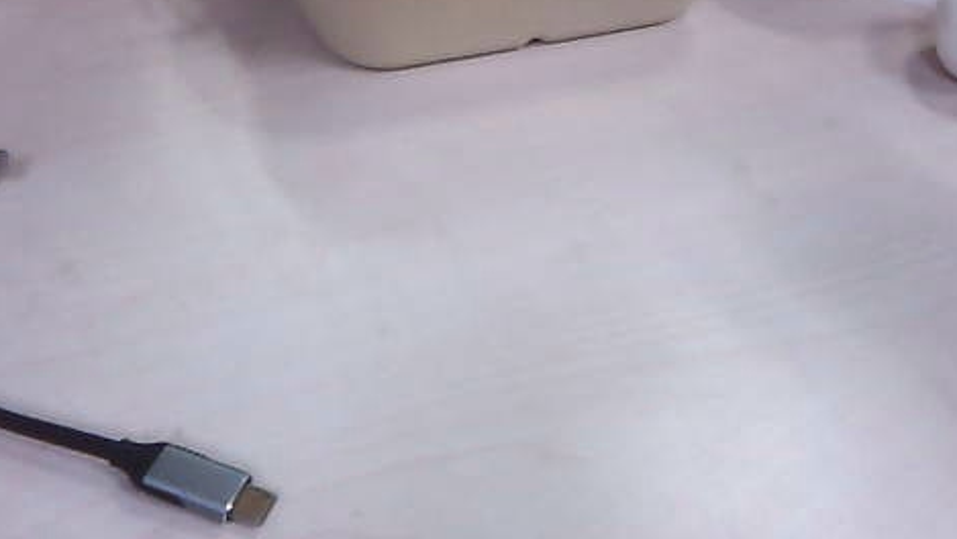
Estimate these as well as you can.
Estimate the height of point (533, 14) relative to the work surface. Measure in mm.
It's 19mm up.
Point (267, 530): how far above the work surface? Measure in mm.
It's 0mm up.
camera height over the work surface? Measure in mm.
The camera is at 186mm.
